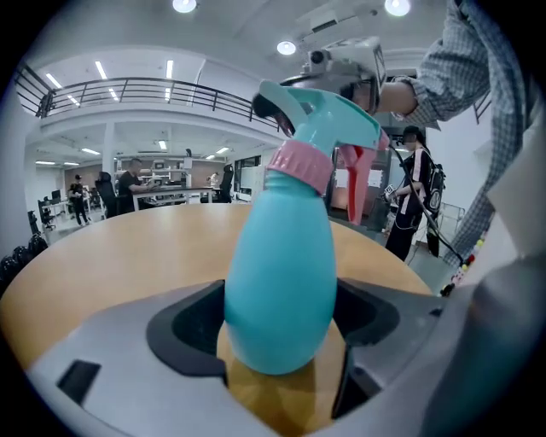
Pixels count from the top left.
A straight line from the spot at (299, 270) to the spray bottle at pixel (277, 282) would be 1.1 centimeters long.
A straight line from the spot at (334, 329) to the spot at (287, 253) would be 13.0 centimeters long.
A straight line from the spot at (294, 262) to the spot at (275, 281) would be 1.2 centimeters long.
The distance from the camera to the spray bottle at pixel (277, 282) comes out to 5.4 centimeters.
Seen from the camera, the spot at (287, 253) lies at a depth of 5.5 centimeters.
